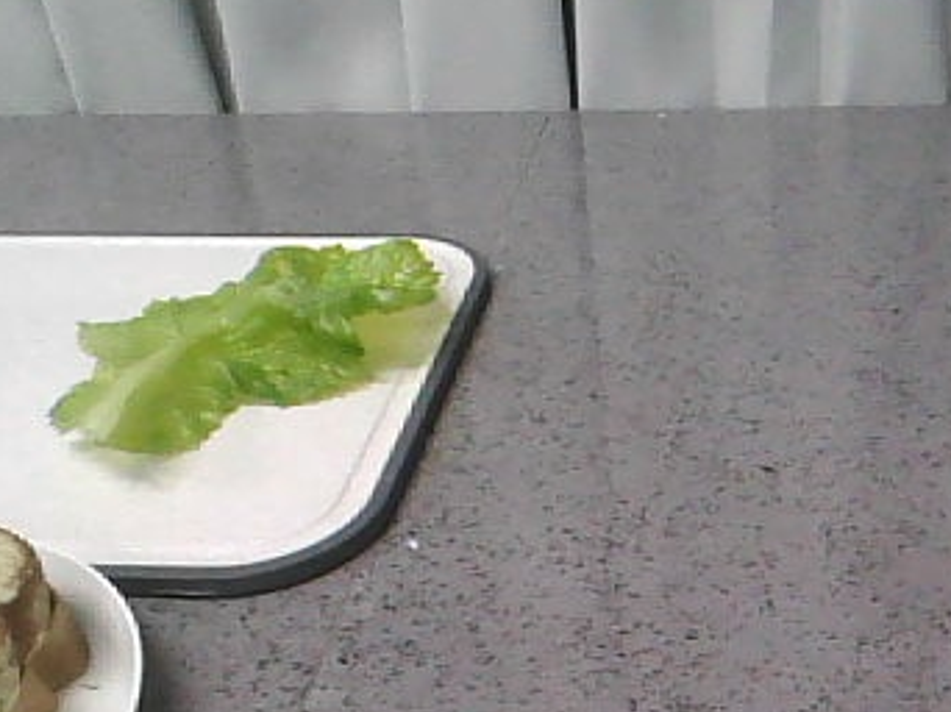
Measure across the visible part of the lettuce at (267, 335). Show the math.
Physical span ~ 14.4 cm
Edges: (50, 416), (436, 273)
Apparent span = sqrt((436 - 50)**2 + (416 - 273)**2) = 412 px
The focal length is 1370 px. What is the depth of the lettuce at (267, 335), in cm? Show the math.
Distance from the camera = focal length * physical span / apparent span = 1370 * 14.4 / 412 = 47.9 cm
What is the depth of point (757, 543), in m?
0.41
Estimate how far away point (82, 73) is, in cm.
75.1
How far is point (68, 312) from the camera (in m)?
0.55
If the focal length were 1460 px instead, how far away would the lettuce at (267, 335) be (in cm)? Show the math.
Distance from the camera = focal length * physical span / apparent span = 1460 * 14.4 / 412 = 51.0 cm
